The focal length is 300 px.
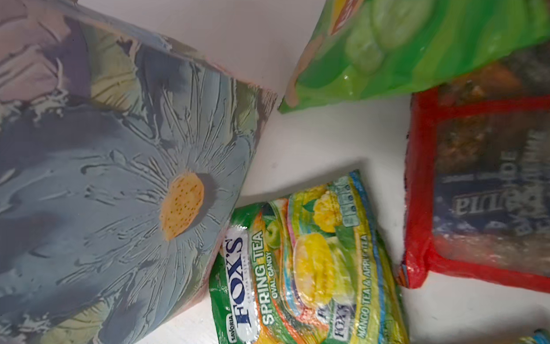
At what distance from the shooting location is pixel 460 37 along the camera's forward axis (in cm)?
13.3

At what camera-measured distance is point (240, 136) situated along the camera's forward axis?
0.20 m

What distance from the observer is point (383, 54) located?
171 mm

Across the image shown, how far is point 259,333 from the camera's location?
0.790ft

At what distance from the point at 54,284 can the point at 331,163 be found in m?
0.23

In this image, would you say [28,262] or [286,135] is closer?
[28,262]

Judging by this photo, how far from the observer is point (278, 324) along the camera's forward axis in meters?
0.23

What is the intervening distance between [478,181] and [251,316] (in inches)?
7.31

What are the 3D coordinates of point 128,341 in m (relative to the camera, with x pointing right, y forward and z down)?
(-0.089, 0.165, 0.096)

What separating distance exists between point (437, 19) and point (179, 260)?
0.586ft

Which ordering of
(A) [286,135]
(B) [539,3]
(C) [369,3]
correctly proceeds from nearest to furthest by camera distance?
(B) [539,3], (C) [369,3], (A) [286,135]

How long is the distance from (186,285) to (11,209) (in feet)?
0.47

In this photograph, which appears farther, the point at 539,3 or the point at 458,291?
the point at 458,291

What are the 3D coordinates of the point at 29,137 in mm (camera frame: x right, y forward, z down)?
(-73, 81, -10)

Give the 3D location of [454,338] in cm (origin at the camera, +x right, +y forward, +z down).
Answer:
(12.5, 22.1, 11.2)

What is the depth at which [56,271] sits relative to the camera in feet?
0.33

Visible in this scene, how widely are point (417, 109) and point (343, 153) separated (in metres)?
0.07

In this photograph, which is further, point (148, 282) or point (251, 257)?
point (251, 257)

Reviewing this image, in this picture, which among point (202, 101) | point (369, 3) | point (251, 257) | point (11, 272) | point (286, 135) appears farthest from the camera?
point (286, 135)

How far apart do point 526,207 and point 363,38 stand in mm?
125

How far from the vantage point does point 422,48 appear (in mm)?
150

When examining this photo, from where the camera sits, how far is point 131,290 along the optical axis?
14.5 cm

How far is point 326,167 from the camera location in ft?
0.93
